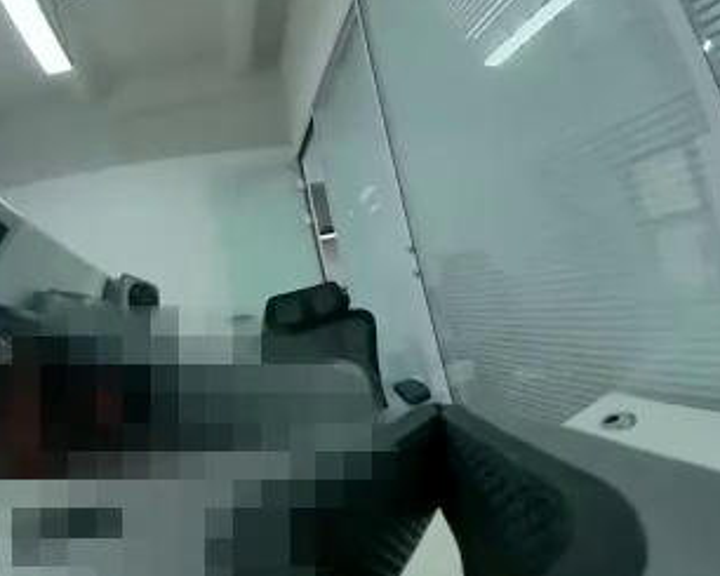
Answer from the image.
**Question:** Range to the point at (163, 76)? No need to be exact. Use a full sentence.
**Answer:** The camera is separated from the point at (163, 76) by 2.9 m.

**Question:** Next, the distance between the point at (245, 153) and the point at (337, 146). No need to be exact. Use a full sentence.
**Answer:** distance from the point at (245, 153) to the point at (337, 146) is roughly 1.4 m

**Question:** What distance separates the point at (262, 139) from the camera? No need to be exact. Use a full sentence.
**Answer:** The range from the camera to the point at (262, 139) is 3.0 m.

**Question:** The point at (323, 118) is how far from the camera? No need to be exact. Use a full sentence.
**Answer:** Looking through the camera, the point at (323, 118) is about 2.1 m away.

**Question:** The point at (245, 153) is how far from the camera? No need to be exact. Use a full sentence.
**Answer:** The point at (245, 153) is at a depth of 3.0 m.

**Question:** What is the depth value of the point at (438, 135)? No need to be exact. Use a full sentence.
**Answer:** The z-distance from the camera to the point at (438, 135) is 1.0 m.

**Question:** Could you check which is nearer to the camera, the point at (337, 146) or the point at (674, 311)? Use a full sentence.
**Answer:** Looking at the point at (337, 146) and the point at (674, 311), what sits nearer the lens is the point at (674, 311).

